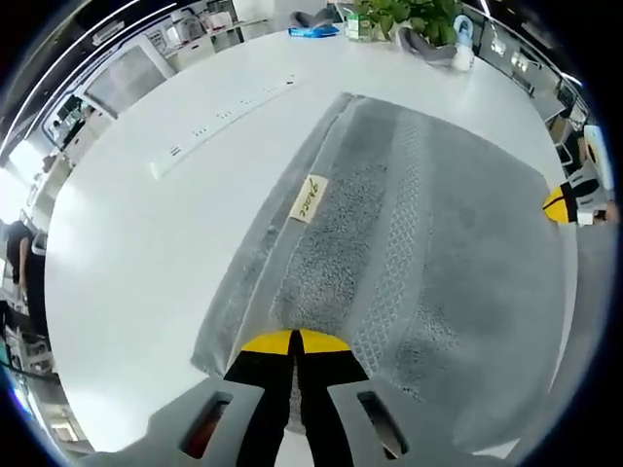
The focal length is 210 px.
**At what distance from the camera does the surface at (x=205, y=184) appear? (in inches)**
7.2

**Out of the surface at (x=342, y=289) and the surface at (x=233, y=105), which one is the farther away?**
surface at (x=233, y=105)

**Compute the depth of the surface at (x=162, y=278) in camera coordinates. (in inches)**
5.8

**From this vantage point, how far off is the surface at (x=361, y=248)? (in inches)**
5.1

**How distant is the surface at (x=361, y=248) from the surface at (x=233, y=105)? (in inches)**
10.8

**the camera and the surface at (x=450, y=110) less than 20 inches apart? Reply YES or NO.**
YES.

